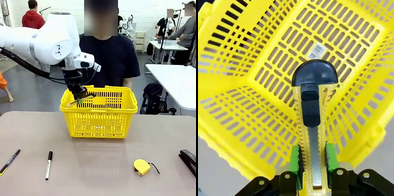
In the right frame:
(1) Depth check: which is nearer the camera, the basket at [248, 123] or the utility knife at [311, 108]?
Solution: Pretty sure it's the utility knife.
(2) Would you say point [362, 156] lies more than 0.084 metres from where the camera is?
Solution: yes
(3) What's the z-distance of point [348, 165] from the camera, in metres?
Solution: It's 0.112 metres away.
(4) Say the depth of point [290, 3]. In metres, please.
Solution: Estimated at 0.309 metres.
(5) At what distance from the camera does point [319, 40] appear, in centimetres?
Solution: Maybe 33.3 centimetres.
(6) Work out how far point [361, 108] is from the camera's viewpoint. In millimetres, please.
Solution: It's 211 millimetres away.
